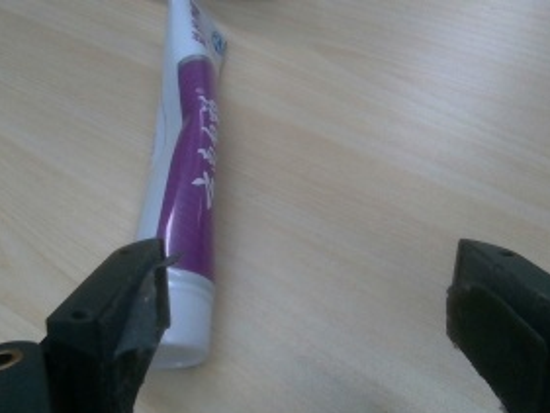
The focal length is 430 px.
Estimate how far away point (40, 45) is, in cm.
25.7
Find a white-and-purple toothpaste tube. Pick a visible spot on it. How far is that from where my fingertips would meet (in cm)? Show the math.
Where the fingertips would meet: at (302, 259), depth ≈ 11.2 cm
White-and-purple toothpaste tube: at (177, 216), depth ≈ 14.1 cm
Ahead = object depth − fingertip depth = 14.1 − 11.2 = 2.9 cm
Right of the fingertips ≈ -3.9 cm
Down from the fingertips ≈ -1.3 cm
Distance = √(ahead² + right² + down²) = √(2.9² + (-3.9)² + (-1.3)²) = 5.0 cm
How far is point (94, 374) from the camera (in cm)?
6.5
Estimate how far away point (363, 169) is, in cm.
19.3
